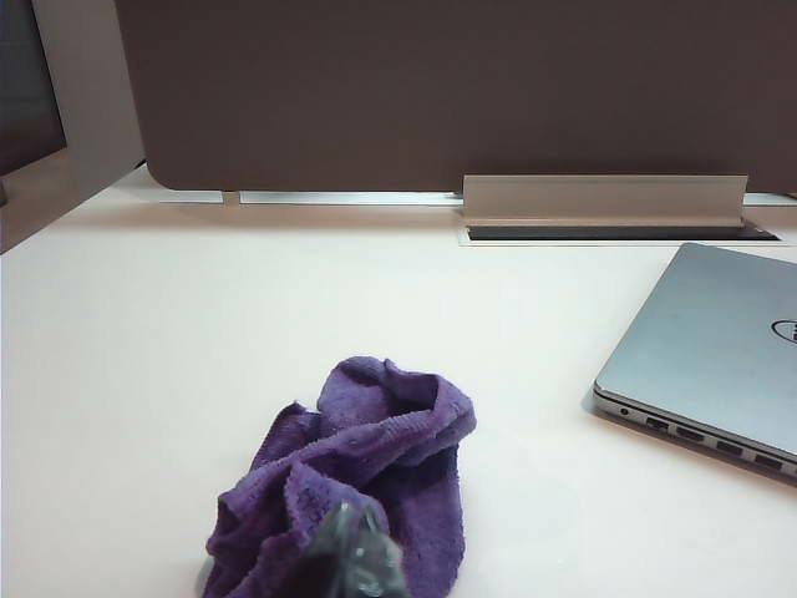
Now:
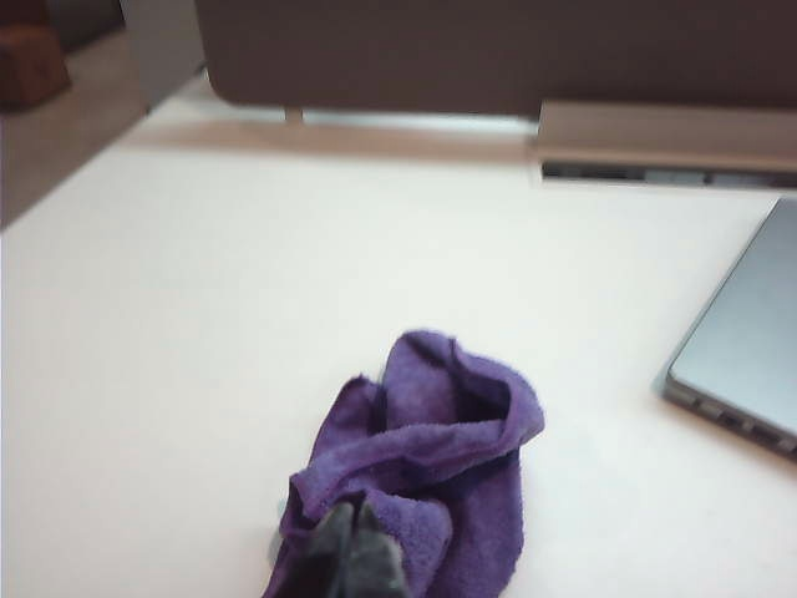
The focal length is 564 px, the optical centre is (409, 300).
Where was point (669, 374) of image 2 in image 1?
[594, 389]
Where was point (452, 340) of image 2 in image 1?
[385, 360]
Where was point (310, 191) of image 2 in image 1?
[246, 257]
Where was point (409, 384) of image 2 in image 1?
[342, 401]
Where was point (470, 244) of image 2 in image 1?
[403, 294]
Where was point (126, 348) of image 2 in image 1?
[47, 403]
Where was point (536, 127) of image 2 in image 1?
[461, 198]
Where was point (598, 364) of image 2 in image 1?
[530, 387]
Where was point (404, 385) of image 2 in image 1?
[337, 402]
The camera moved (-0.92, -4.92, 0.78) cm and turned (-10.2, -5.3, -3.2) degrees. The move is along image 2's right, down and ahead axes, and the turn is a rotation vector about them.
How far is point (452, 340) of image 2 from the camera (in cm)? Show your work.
In image 1: (385, 360)
Lens distortion: small
With the camera's turn undone = (385, 360) rotated by (10.2, 5.3, 3.2) degrees = (437, 259)
Parallax in y = 259 − 340 = -81 px
Pixels from centre = 259 − 300 = -41 px
Depth = (focal length × move down − pixels from centre × move ahead) ÷ parallax = (564 × (-4.92) − (-41) × 0.78) ÷ (-81) = (-2774.88 − (-31.98)) ÷ (-81) = -2742.9 ÷ (-81) = 33.9 cm
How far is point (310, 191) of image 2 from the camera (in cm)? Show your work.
In image 1: (246, 257)
Lens distortion: small
With the camera's turn undone = (246, 257) rotated by (10.2, 5.3, 3.2) degrees = (303, 148)
Parallax in y = 148 − 191 = -43 px
Pixels from centre = 148 − 300 = -152 px
Depth = (focal length × move down − pixels from centre × move ahead) ÷ parallax = (564 × (-4.92) − (-152) × 0.78) ÷ (-43) = (-2774.88 − (-118.56)) ÷ (-43) = -2656.32 ÷ (-43) = 61.8 cm
